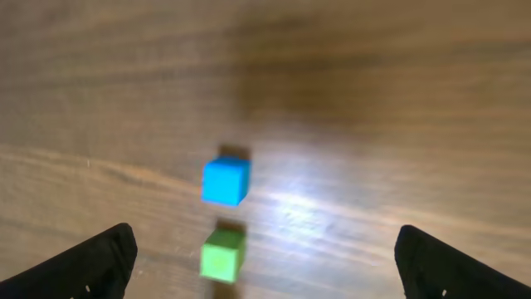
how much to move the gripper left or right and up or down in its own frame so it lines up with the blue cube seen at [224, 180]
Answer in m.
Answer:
Left 0.029 m and down 0.031 m.
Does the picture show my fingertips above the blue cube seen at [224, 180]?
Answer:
No.
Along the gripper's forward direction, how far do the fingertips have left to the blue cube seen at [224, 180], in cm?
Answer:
8.0 cm.
